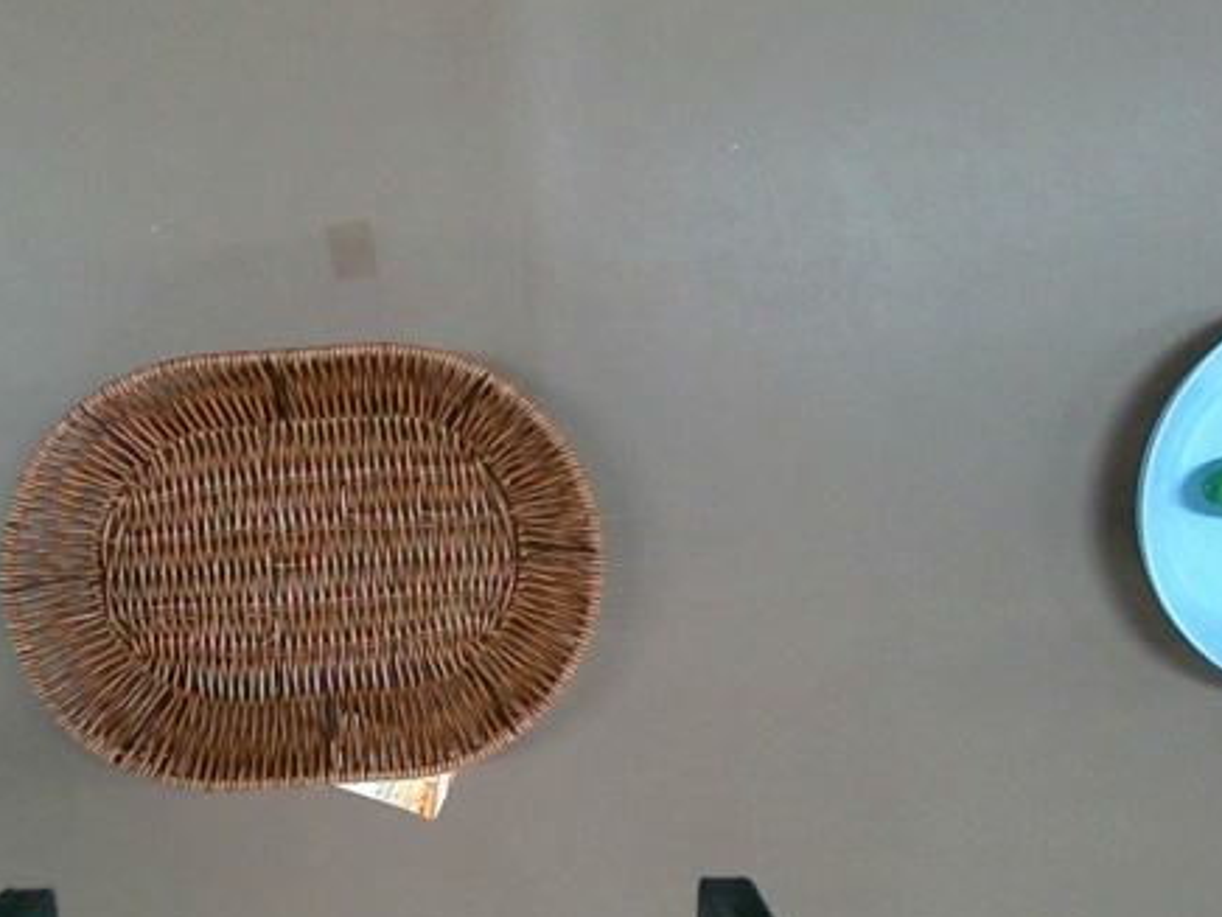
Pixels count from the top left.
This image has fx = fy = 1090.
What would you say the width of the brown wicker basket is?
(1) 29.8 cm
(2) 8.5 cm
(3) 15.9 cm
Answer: 1
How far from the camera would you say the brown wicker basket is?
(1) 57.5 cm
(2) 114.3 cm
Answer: 1
